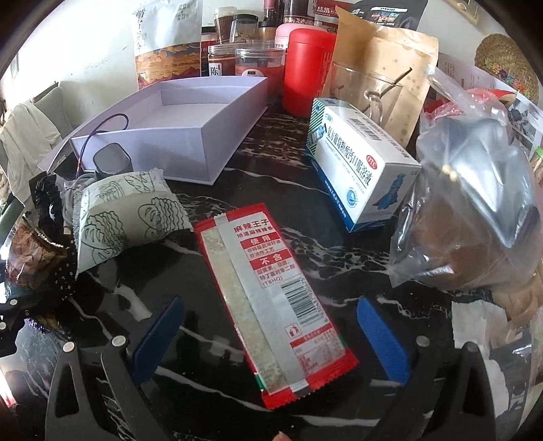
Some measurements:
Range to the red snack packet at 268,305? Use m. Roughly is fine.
0.12 m.
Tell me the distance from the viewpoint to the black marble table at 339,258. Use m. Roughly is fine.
0.15 m.
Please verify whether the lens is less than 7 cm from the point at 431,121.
No.
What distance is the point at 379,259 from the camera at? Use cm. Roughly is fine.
15 cm.
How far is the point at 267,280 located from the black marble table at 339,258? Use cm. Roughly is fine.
6 cm.
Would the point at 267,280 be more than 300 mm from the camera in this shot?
No.
